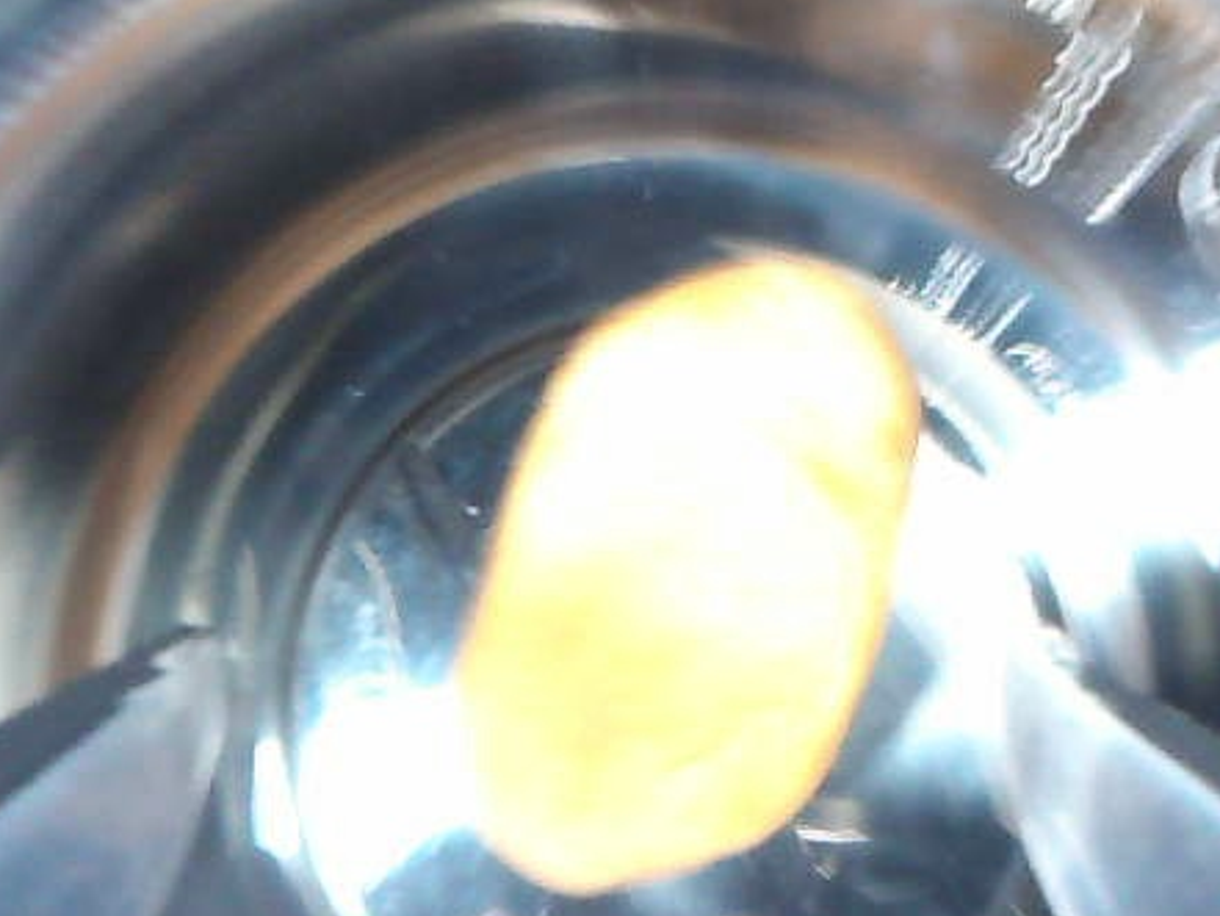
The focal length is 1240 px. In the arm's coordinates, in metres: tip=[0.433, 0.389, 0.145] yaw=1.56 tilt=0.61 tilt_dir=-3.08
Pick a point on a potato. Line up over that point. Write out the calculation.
Potato: pixel (684, 576)
Going straight down, the gripper lands at: (634, 661)
Offset right in the picture ≈ 0.006 m
Offset up in the picture ≈ 0.010 m
Picture right, in the arm's axes = (cos(yaw), sin(yaw)) = (cos(1.56), sin(1.56)) = (0.011, 1.000)
Picture up, in the arm's axes = (-sin(yaw), cos(yaw)) = (-1.000, 0.011)
Move = offset right * picture right + offset up * picture up = 0.006 * (0.011, 1.000) + 0.010 * (-1.000, 0.011) = (-0.010, 0.006) m
Goal = tip + move = (0.433, 0.389) + (-0.010, 0.006) = (0.423, 0.395) m
Length of the move = sqrt((-0.010)^2 + 0.006^2) = 0.012 m
Lined up before moving (within 0.02 m)? 0.012 < 0.02, so yes
